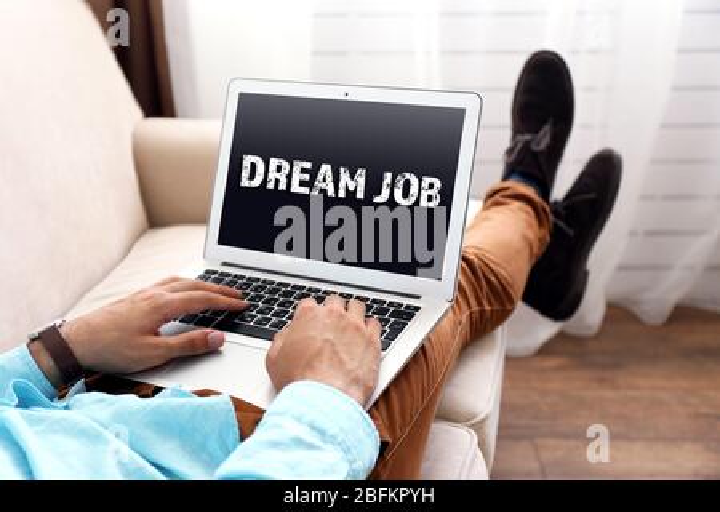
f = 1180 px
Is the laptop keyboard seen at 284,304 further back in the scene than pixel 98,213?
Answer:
no
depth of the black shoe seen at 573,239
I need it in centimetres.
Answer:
The depth is 178.4 cm.
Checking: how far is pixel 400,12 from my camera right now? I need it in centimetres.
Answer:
Roughly 198.9 cm from the viewpoint.
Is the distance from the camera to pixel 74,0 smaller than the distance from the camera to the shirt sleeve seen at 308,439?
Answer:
no
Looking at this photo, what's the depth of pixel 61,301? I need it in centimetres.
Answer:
Roughly 157.4 cm from the viewpoint.
